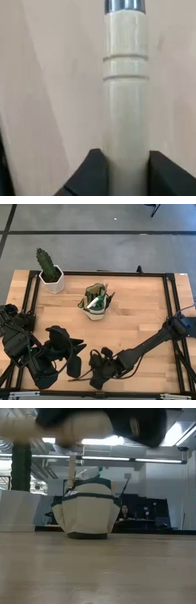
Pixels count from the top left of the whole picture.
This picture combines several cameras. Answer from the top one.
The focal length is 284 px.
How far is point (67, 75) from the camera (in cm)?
22.1
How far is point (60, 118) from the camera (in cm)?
21.5
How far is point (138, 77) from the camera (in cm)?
9.7
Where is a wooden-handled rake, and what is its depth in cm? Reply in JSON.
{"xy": [126, 91], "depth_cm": 9.6}
